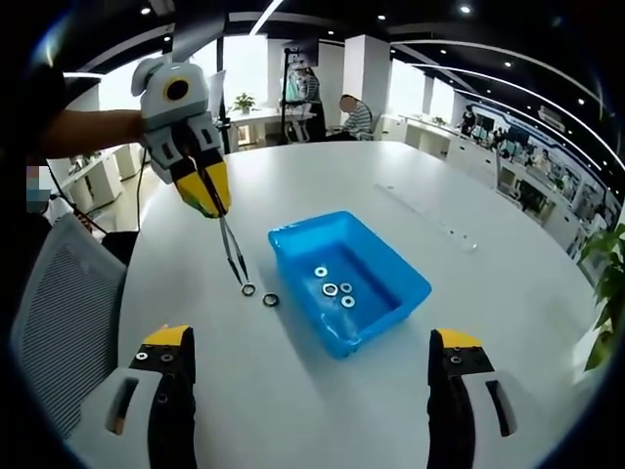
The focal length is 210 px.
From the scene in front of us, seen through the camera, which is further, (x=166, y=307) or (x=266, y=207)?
(x=266, y=207)

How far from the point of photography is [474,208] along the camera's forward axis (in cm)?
45.6

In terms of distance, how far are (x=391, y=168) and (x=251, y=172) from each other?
1.446ft

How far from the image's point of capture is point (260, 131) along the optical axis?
2.752m

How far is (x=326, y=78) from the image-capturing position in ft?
10.907

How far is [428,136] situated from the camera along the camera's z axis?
2.636 m

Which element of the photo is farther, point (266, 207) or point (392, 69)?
point (392, 69)

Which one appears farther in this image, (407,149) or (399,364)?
(407,149)

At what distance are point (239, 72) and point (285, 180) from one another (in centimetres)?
373.4

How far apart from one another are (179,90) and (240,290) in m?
0.243

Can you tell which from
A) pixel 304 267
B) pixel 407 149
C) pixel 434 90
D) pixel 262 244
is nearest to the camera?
pixel 304 267

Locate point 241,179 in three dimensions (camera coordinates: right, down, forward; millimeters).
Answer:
(-189, -147, 512)

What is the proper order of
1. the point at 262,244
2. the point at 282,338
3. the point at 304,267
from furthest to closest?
the point at 262,244, the point at 304,267, the point at 282,338

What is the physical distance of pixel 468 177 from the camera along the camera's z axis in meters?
0.695

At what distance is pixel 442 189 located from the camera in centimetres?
53.6

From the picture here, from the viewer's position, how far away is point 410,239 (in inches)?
13.07

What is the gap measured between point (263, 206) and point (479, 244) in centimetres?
45.8

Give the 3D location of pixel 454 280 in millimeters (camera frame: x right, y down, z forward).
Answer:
(216, 70, 256)

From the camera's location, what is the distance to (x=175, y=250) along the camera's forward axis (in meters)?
0.290

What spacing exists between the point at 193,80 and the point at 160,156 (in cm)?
8.7

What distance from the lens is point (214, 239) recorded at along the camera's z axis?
0.315 meters

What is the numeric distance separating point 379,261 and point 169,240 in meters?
0.346

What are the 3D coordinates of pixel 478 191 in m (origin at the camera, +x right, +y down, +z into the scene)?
(0.616, -0.163, 0.574)
